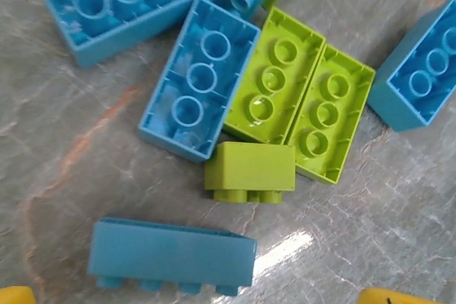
If this photo were turned upside down, would the small lime brick near (249, 172) show up to the right or left of the blue brick near (172, 253)? Left
If a pointer moved straight across the picture from right to left, would it pass the small lime brick near (249, 172) before the blue brick near (172, 253)? Yes
